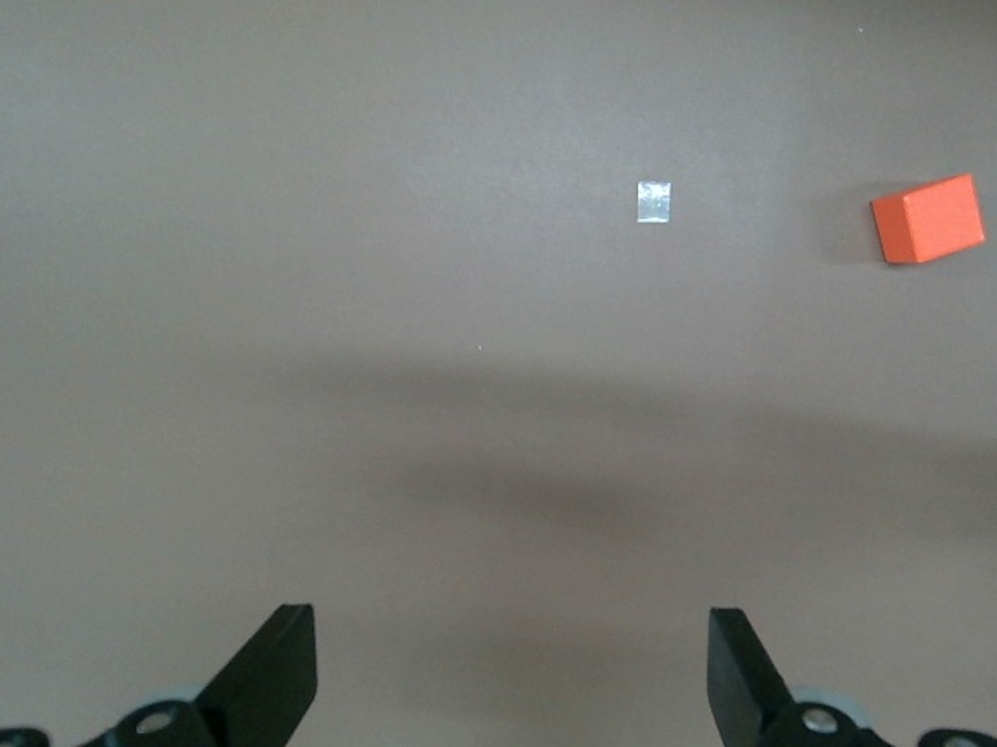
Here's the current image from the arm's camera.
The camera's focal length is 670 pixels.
[request] Move the end effector until it points at the orange cube — how far in each direction, sideways and vertical, in mm?
[reply] Right 266 millimetres, up 137 millimetres
[request] Move the end effector until it points at the small pale scrap — how far in each direction, sideways and vertical, in mm?
[reply] Right 81 millimetres, up 166 millimetres
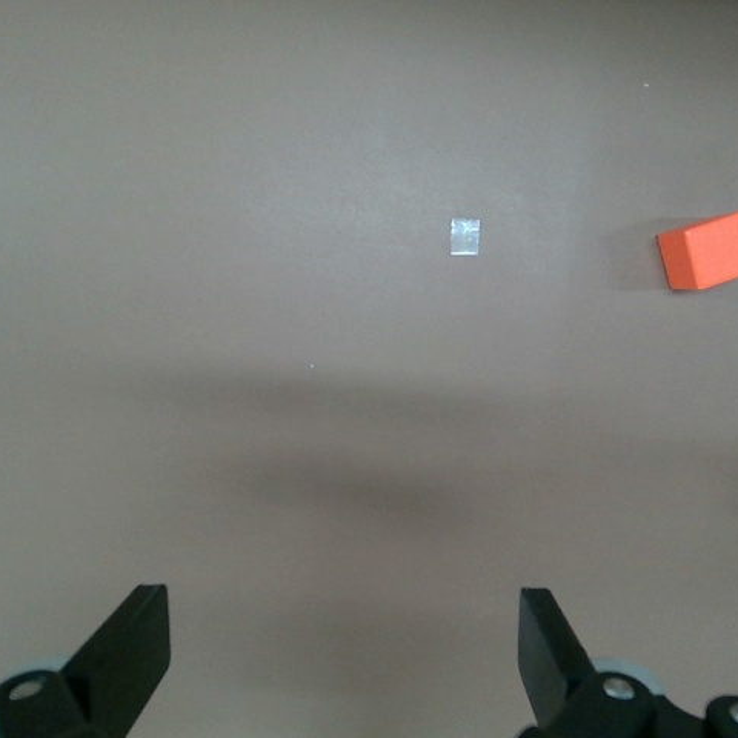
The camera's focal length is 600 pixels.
[request] Move the end effector until it points at the orange cube — how far in each direction, sideways and vertical, in mm?
[reply] Right 264 millimetres, up 131 millimetres
[request] Move the end effector until it points at the small pale scrap — how far in each direction, sideways and vertical, in mm?
[reply] Right 79 millimetres, up 154 millimetres
